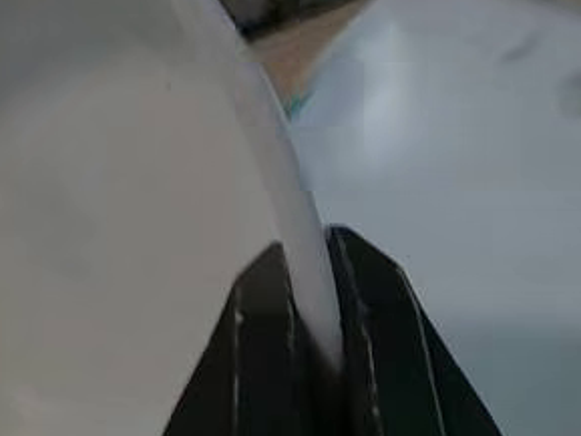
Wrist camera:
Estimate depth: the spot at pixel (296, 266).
about 8.1 centimeters
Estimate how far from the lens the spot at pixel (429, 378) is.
about 7.5 centimeters
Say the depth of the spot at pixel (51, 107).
about 12.7 centimeters
